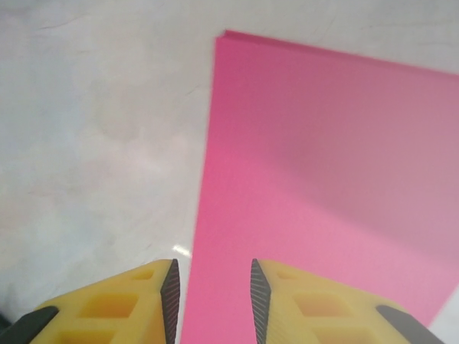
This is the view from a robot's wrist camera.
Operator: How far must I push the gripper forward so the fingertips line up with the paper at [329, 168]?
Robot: About 2.3 cm.
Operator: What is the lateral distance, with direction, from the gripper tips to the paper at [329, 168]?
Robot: 3.9 cm right.
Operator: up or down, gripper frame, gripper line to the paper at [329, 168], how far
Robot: 2.5 cm up.
